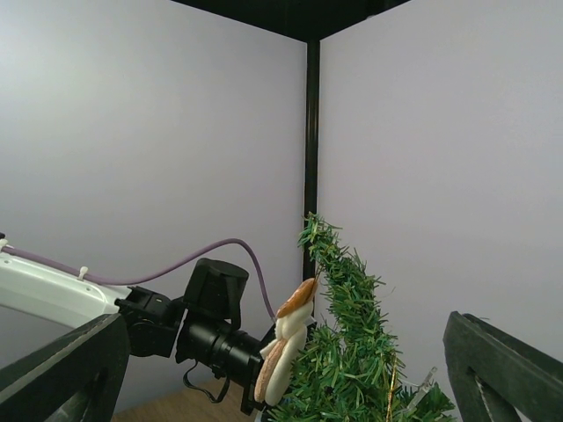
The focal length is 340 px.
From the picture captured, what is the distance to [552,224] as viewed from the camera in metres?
0.595

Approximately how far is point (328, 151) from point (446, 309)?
534 mm

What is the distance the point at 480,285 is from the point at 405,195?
0.253 metres

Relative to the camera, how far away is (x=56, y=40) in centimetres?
67.3

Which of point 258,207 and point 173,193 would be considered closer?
point 173,193

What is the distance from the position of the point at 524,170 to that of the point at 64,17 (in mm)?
934

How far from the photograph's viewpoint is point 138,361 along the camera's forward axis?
2.715ft

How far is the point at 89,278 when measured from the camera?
0.424 metres

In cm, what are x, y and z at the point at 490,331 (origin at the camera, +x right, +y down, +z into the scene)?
(4.9, 2.8, 7.8)

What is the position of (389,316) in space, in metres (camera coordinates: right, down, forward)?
(0.282, 0.271, 0.882)

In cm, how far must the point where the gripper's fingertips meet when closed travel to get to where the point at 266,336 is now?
33.9

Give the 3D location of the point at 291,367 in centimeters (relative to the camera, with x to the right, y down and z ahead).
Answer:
(1.1, 14.0, 30.6)

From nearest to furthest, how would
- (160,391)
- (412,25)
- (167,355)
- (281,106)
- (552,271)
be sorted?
(167,355) → (552,271) → (412,25) → (160,391) → (281,106)

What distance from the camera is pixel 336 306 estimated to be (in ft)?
0.915

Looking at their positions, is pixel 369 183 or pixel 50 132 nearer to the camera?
pixel 50 132

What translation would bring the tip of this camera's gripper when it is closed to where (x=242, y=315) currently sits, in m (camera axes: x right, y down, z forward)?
(-0.111, 0.269, 0.903)

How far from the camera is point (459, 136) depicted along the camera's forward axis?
71.5 centimetres

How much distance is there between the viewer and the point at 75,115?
0.702 metres

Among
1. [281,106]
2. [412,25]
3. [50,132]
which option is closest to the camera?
[50,132]

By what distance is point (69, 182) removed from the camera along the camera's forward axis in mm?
708

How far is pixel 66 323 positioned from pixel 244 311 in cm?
63.9

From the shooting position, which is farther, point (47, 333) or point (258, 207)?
point (258, 207)

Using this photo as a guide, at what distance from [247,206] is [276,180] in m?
0.122

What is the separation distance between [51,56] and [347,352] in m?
0.765

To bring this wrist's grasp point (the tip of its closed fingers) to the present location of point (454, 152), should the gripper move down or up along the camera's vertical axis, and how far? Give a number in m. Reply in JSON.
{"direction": "up", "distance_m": 0.159}

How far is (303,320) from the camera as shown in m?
0.310

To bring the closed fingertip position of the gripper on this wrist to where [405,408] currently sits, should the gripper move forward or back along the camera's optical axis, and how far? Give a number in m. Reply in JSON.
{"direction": "forward", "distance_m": 0.156}
